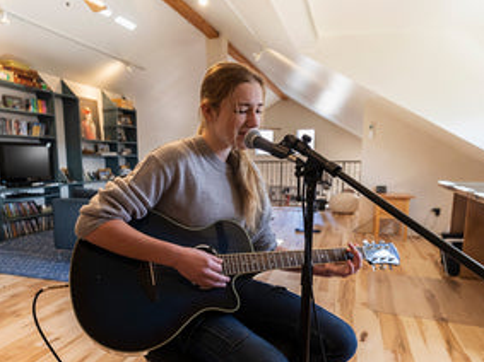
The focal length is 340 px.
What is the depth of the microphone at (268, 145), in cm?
77.9
